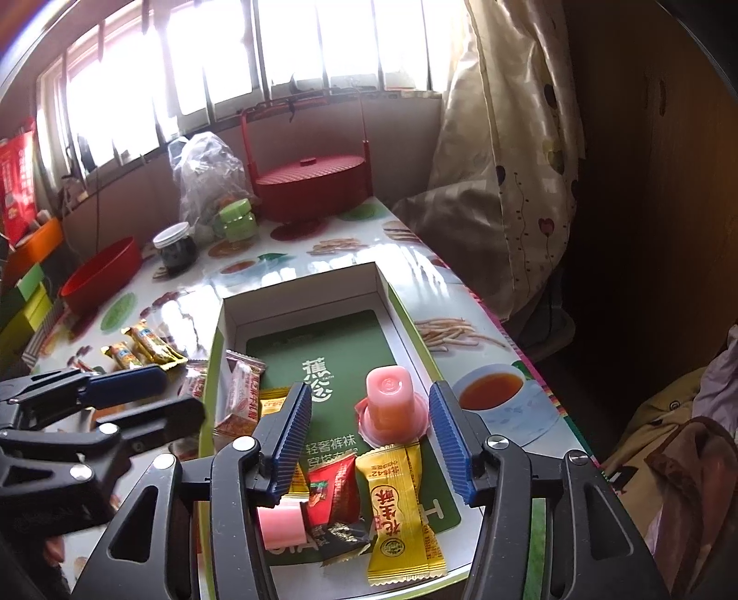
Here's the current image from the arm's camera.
depth of the surface at 457,260: 60.4 cm
the red-and-black packet located at 334,502 depth (from camera): 11.7 cm
the table located at 414,263 depth: 31.0 cm
